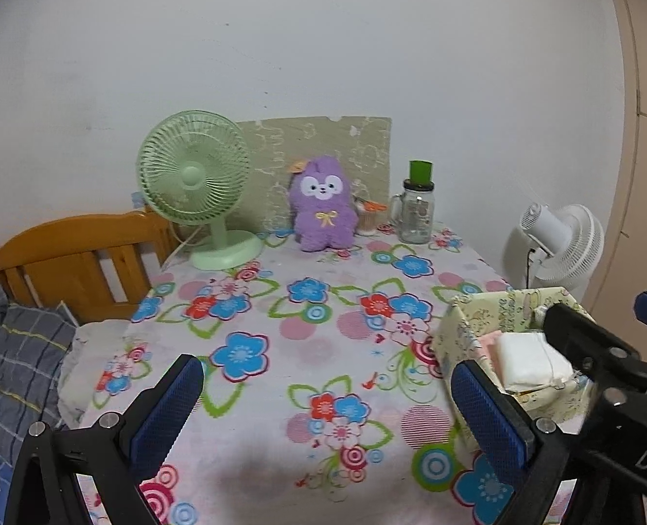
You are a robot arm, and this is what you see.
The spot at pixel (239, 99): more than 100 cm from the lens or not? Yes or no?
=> no
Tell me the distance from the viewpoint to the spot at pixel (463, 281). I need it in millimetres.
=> Around 533 mm.
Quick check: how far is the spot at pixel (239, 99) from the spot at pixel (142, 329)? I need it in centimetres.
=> Around 53.9 cm.
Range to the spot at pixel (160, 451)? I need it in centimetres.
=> About 6.8 cm from the camera.
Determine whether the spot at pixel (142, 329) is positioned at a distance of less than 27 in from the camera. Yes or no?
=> yes
